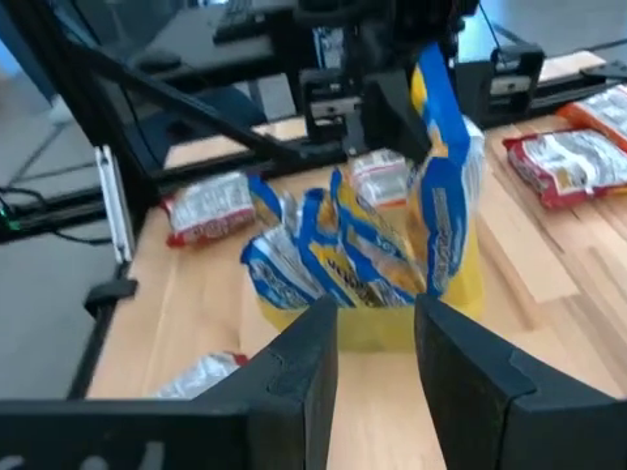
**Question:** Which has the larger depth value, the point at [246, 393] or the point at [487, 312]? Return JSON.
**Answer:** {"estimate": "point at [487, 312]"}

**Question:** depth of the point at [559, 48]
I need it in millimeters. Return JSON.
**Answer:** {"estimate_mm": 2798}

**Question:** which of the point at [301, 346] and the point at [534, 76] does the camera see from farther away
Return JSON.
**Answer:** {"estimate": "point at [534, 76]"}

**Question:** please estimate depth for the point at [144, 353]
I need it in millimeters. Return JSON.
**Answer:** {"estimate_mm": 436}

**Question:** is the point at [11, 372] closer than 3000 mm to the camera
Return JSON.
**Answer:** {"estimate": true}

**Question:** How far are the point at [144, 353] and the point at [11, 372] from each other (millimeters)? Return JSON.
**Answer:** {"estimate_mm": 1545}

